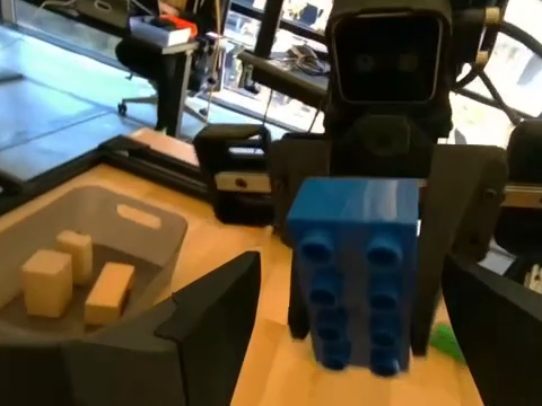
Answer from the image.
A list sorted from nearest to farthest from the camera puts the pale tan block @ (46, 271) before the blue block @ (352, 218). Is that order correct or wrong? wrong
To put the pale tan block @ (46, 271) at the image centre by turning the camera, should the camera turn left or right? left
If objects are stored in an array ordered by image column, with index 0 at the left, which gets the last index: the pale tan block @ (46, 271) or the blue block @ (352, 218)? the blue block
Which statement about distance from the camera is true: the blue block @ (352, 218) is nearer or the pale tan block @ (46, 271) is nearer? the blue block is nearer
